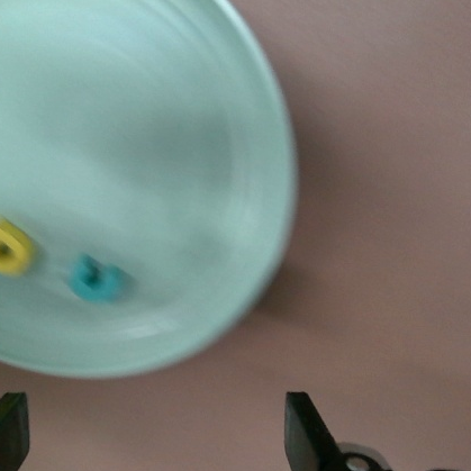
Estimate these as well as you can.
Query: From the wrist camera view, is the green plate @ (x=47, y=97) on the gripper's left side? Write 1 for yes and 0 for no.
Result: 1
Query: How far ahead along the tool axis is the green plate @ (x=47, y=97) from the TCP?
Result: 0.029 m.
